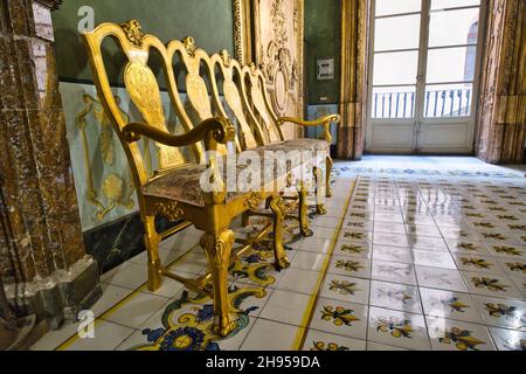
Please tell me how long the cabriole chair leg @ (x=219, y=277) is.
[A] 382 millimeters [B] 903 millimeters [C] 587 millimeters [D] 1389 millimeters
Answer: A
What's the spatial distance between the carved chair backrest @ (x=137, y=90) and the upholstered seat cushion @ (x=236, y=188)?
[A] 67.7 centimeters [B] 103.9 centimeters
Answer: A
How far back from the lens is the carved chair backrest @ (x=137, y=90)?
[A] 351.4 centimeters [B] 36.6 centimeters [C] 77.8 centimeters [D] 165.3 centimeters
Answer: D
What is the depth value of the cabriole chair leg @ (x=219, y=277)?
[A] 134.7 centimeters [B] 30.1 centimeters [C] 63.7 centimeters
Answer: A
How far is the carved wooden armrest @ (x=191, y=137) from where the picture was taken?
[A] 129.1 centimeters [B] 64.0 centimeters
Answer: A
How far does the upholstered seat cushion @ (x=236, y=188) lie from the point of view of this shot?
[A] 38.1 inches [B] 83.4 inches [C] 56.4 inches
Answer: C
